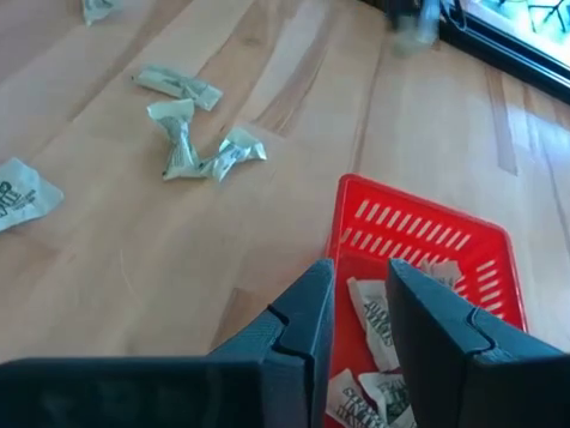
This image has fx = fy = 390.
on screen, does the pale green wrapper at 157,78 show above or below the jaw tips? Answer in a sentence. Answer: In the photo, the pale green wrapper at 157,78 is above the jaw tips.
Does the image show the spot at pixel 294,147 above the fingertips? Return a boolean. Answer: True.
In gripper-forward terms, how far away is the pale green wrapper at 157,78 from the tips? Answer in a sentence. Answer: The pale green wrapper at 157,78 lies ahead of the gripper tips, along the gripper axis, by 19.5 cm.
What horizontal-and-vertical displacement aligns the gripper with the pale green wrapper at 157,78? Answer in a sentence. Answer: To face the pale green wrapper at 157,78 head-on, the hand should translate 13.5 cm left and 4.8 cm up.
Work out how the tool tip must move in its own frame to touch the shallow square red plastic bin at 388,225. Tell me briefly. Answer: Go 2.4 cm right, 3.6 cm down and 12.6 cm forward.
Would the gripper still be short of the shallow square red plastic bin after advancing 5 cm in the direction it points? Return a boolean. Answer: true
